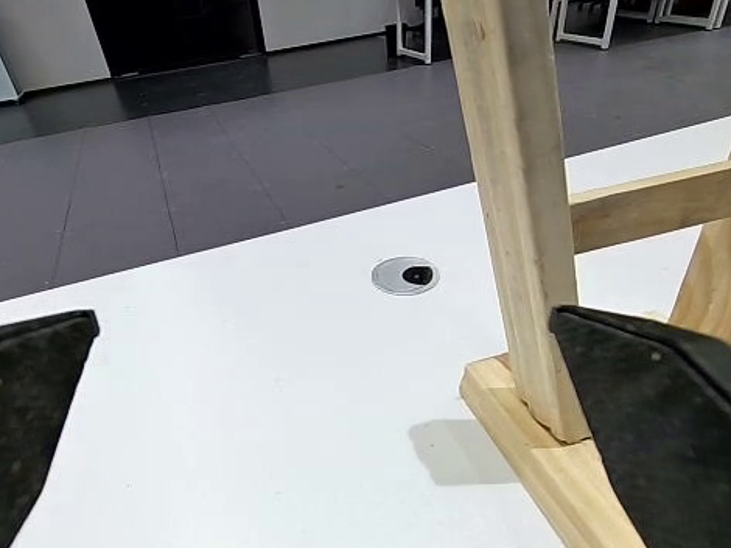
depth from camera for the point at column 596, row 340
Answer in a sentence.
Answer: Measured from the camera, the point at column 596, row 340 is 0.082 m away.
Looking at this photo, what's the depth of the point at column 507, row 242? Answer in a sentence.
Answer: Seen from the camera, the point at column 507, row 242 lies at a depth of 0.200 m.
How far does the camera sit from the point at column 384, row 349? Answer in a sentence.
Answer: The z-distance from the camera to the point at column 384, row 349 is 0.350 m.
